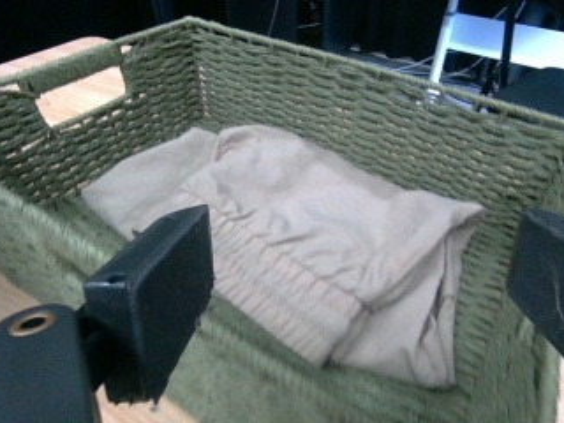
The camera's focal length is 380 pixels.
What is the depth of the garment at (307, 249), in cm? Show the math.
True span ≈ 29.8 cm
Opposite edges: (106, 173), (455, 306)
Apparent span = √((455 − 106)² + (306 − 173)²) = 373 px
Depth = focal length × true span / apparent span = 380 × 29.8 / 373 = 30.4 cm
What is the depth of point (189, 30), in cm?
39.2
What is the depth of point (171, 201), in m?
0.297
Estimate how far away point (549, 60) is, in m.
1.594
